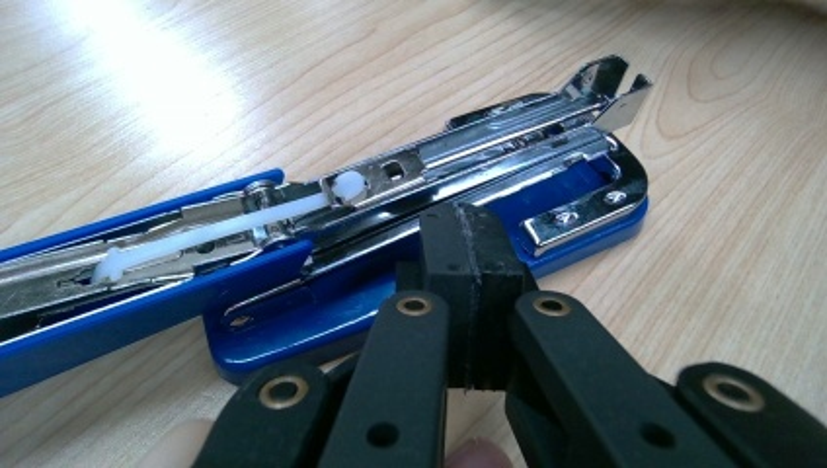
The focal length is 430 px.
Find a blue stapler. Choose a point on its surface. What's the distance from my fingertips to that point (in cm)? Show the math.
Where the fingertips would meet: at (451, 241), depth ≈ 11.2 cm
Blue stapler: at (268, 254), depth ≈ 9.0 cm
Ahead = object depth − fingertip depth = 9.0 − 11.2 = -2.2 cm
Right of the fingertips ≈ -4.1 cm
Down from the fingertips ≈ 0.2 cm
Straight-line distance = √(ahead² + right² + down²) = √((-2.2)² + (-4.1)² + 0.2²) = 4.7 cm
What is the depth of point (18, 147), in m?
0.151
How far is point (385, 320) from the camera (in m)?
0.067
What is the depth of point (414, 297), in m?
0.073
